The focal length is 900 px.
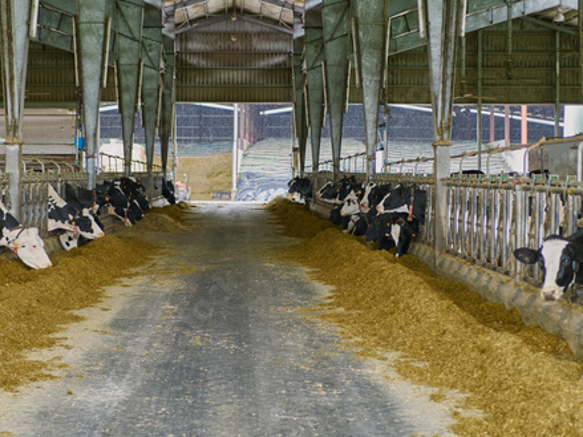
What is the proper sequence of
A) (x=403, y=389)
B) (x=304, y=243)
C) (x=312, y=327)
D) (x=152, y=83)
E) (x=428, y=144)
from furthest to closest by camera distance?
(x=428, y=144) → (x=152, y=83) → (x=304, y=243) → (x=312, y=327) → (x=403, y=389)

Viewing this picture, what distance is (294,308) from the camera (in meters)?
10.3

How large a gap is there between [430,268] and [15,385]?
809 centimetres

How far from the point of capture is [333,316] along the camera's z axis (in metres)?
9.68

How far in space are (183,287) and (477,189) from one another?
4.04 meters

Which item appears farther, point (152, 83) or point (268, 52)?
point (268, 52)

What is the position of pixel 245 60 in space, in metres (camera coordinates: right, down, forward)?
(-2.29, -7.73, 43.78)

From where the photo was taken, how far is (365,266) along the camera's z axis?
41.5ft

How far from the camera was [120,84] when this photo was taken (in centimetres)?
2608

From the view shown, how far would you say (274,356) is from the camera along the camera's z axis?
759cm

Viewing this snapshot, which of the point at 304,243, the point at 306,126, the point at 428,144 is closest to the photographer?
the point at 304,243

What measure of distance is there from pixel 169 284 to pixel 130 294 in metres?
1.02

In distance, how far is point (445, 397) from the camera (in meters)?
6.27

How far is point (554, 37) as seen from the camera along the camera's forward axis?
39.5 metres

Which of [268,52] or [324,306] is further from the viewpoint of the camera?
[268,52]

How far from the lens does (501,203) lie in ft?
35.2

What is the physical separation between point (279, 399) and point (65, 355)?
7.32 ft

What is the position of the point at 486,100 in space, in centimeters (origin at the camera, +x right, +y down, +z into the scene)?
(828, -507, 3901)

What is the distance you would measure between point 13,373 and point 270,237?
1525 centimetres

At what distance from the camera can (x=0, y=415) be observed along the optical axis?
5.62 meters

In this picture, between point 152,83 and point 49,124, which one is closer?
point 152,83

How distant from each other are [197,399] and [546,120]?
1919 inches

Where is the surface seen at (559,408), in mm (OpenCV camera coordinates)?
(1555, 1102, 5453)
